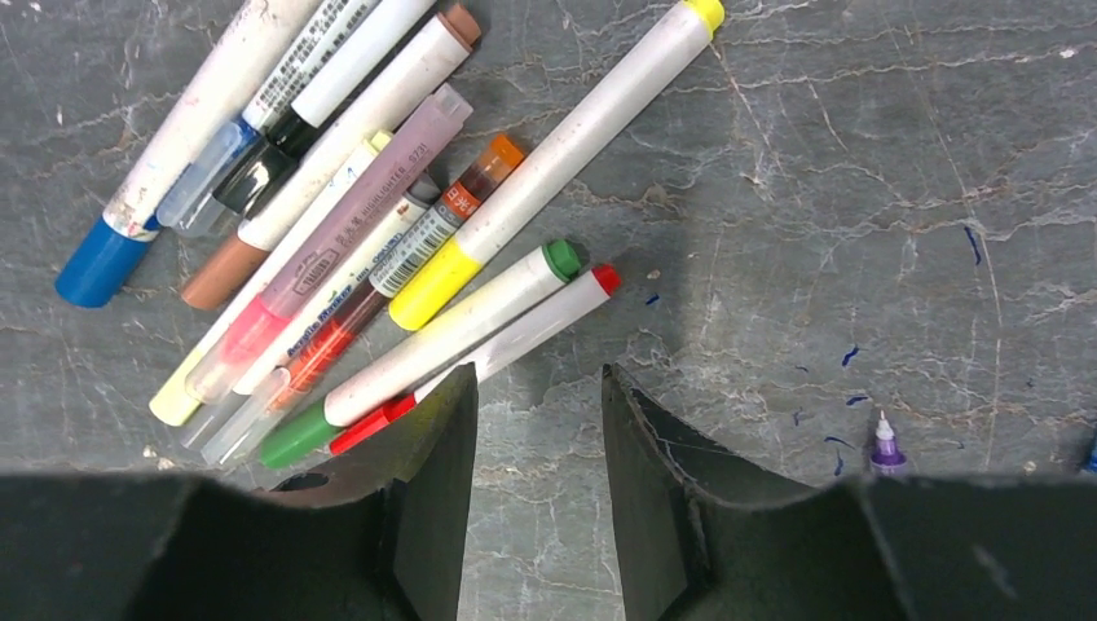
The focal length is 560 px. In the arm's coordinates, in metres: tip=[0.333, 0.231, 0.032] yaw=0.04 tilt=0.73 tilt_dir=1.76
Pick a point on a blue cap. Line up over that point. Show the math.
Blue cap: pixel (108, 255)
Spot straight below the gripper: (550, 355)
Error right in the image ≈ -0.136 m
Error up in the image ≈ 0.030 m
Image right, in the arm's axes = (cos(yaw), sin(yaw)) = (cos(0.04), sin(0.04)) = (0.999, 0.040)
Image up, in the arm's axes = (-sin(yaw), cos(yaw)) = (-0.040, 0.999)
Move = error right × image right + error up × image up = -0.136 × (0.999, 0.040) + 0.030 × (-0.040, 0.999) = (-0.137, 0.025) m
New position = tip + move = (0.333, 0.231) + (-0.137, 0.025) = (0.196, 0.256) m
Distance to move = √((-0.137)² + 0.025²) = 0.139 m
Lined up to begin with (within 0.02 m)? 0.139 ≥ 0.02, so no
